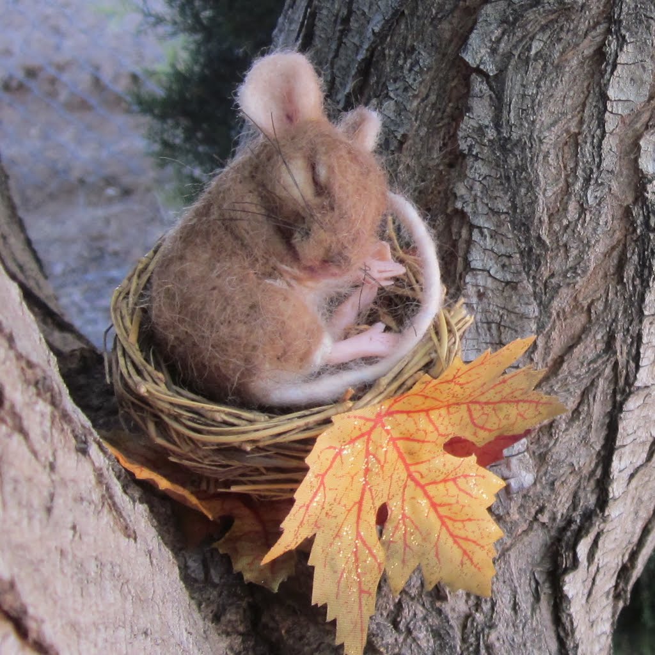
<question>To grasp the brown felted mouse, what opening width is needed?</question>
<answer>79 mm</answer>
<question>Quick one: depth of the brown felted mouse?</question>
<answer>326 mm</answer>
